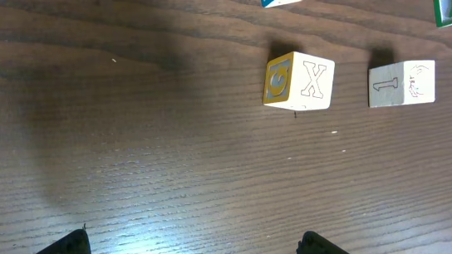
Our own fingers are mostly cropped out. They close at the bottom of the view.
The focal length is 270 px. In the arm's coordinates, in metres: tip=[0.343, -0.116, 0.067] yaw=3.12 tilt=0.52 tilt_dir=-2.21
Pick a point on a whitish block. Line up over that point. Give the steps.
Whitish block: at (400, 81)
Spot straight below the gripper: (153, 199)
Offset right in the image: about 0.168 m
Offset up in the image: about 0.081 m
Image right, in the arm's axes = (cos(yaw), sin(yaw)) = (cos(3.12), sin(3.12)) = (-1.000, 0.022)
Image up, in the arm's axes = (-sin(yaw), cos(yaw)) = (-0.022, -1.000)
Move = offset right * image right + offset up * image up = 0.168 * (-1.000, 0.022) + 0.081 * (-0.022, -1.000) = (-0.170, -0.077) m
Target = tip + move = (0.343, -0.116) + (-0.170, -0.077) = (0.173, -0.193) m
Distance to move = sqrt((-0.170)^2 + (-0.077)^2) = 0.187 m
Lined up before moving (within 0.02 m)? 0.187 >= 0.02, so no
